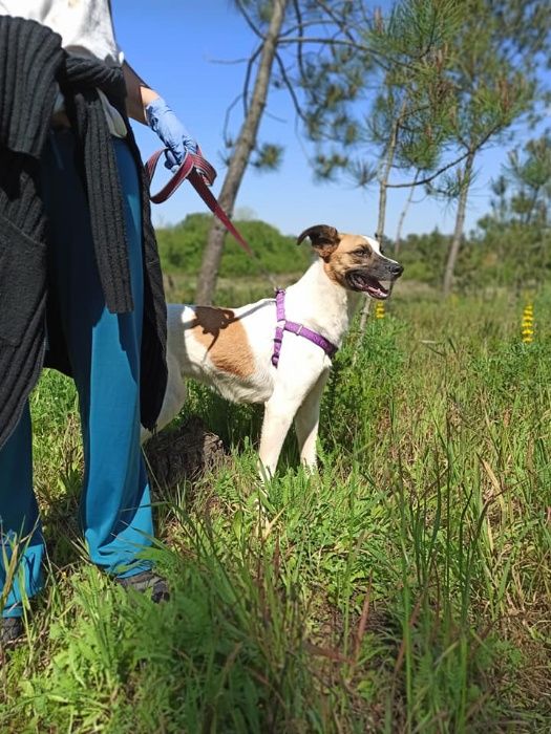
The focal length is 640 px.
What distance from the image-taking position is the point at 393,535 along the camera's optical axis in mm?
2025

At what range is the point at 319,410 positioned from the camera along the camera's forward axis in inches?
123

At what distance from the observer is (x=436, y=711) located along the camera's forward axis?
1.39m

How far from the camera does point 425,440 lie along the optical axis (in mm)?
2908

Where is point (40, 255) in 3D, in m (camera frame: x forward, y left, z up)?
(1.63, 0.60, 0.28)

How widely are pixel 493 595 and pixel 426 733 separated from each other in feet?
2.33

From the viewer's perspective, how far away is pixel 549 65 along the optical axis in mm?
10602

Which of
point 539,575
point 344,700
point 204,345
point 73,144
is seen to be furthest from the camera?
point 204,345

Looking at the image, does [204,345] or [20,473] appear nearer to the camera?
[20,473]

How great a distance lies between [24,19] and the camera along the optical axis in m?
1.51

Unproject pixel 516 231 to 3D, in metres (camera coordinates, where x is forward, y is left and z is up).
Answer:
(11.27, -4.25, 2.39)

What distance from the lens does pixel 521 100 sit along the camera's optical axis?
490cm

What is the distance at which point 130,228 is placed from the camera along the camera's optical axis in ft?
6.02

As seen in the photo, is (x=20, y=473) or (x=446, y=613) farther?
(x=20, y=473)

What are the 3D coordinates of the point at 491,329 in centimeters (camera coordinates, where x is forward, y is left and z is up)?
(592, -200, 34)

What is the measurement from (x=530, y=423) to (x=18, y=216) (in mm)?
2353

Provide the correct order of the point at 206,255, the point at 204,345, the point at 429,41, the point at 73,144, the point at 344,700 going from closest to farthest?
the point at 344,700
the point at 73,144
the point at 204,345
the point at 429,41
the point at 206,255

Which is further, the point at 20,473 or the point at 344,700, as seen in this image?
the point at 20,473

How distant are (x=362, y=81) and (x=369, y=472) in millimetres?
6081

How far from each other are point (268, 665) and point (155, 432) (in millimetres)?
1643

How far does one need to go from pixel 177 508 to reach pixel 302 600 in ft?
1.53

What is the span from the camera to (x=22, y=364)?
1668 millimetres

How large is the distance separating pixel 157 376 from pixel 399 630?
3.50 ft
